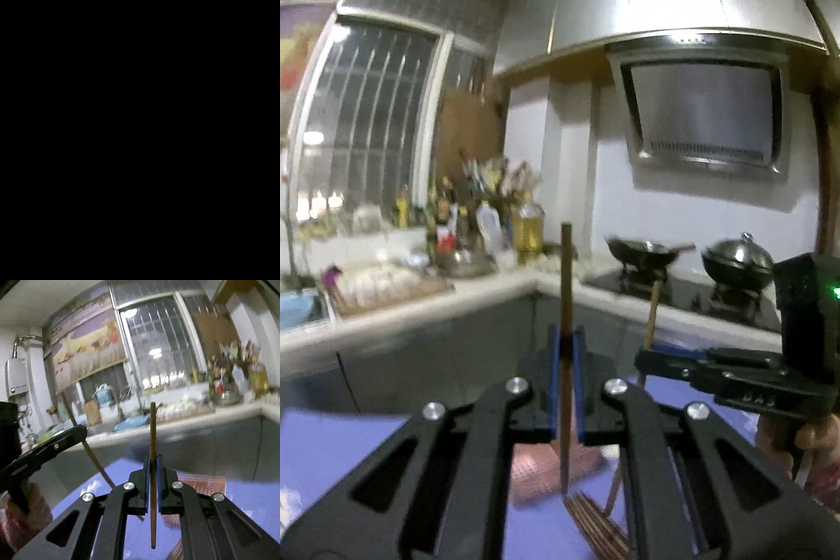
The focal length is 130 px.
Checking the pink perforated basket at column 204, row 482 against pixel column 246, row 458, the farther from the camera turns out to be pixel column 246, row 458.
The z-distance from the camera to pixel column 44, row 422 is 154.3 centimeters.
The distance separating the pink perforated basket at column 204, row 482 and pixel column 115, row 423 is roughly 101.3 centimeters.
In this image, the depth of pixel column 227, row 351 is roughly 82.6 centimeters.
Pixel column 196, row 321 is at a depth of 100.8 centimeters.
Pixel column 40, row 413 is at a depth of 148.1 centimeters.
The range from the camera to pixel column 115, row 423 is 120.4 centimeters.
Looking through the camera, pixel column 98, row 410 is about 139.6 centimeters away.
